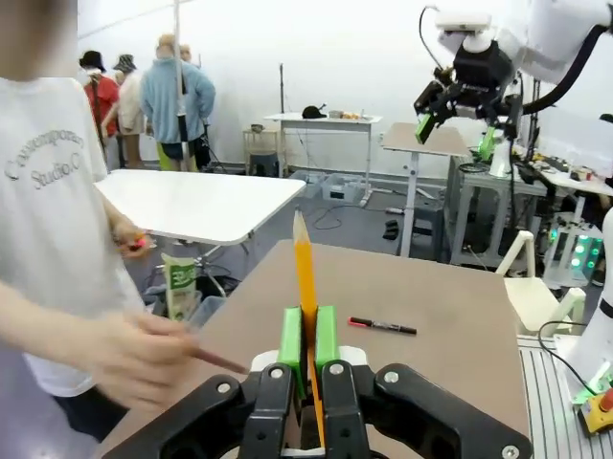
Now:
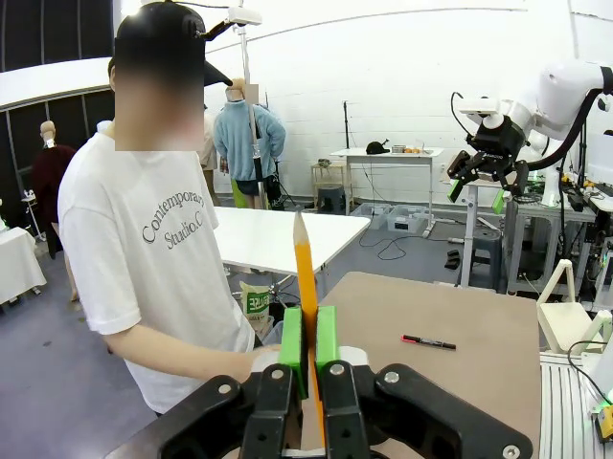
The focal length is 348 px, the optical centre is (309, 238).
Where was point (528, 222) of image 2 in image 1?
[473, 193]
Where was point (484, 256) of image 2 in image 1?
[425, 227]
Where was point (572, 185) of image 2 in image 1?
[520, 158]
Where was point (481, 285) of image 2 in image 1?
[422, 257]
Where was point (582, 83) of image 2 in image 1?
[588, 13]
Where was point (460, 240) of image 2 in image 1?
[398, 210]
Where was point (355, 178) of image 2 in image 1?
[290, 144]
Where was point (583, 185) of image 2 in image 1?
[532, 159]
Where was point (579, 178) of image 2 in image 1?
[528, 151]
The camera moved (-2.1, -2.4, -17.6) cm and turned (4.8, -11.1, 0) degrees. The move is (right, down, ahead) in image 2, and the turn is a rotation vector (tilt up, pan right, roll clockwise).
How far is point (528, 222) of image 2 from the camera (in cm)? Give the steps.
Match in image 1: (473, 193)
Lens distortion: too large to triangulate
Depth by eye ≈ 262.0 cm
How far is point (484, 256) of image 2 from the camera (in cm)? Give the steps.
Match in image 1: (425, 227)
Lens distortion: too large to triangulate
Depth by eye ≈ 280.3 cm
